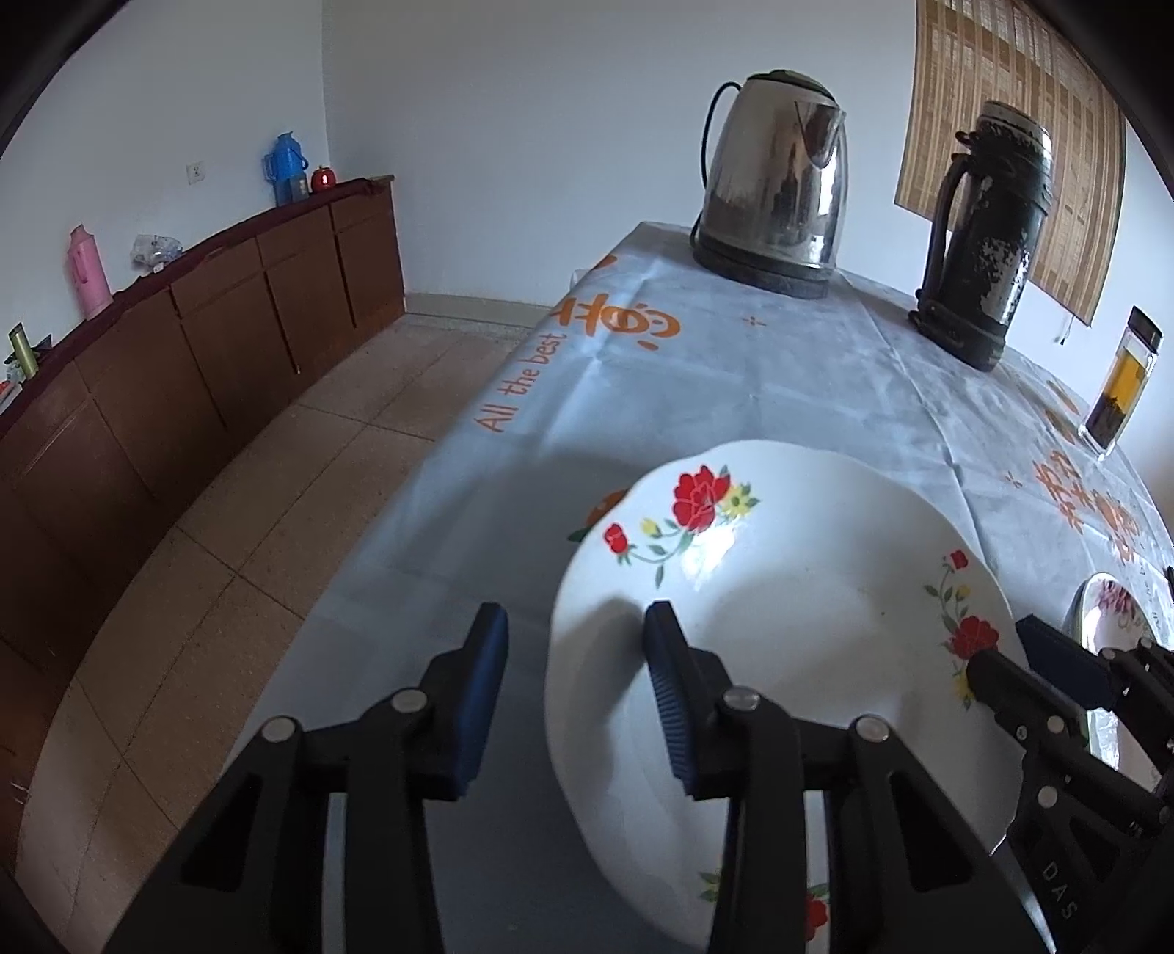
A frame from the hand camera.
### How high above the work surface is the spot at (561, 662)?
1.2 in

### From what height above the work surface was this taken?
5.2 in

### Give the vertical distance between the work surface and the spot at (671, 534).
0.8 in

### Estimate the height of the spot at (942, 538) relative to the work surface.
1.1 in

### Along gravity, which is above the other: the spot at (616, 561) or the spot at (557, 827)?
the spot at (616, 561)

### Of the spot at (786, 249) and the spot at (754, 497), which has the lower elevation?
the spot at (754, 497)

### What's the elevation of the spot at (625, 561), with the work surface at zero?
1.0 in

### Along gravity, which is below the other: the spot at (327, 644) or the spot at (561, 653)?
the spot at (327, 644)

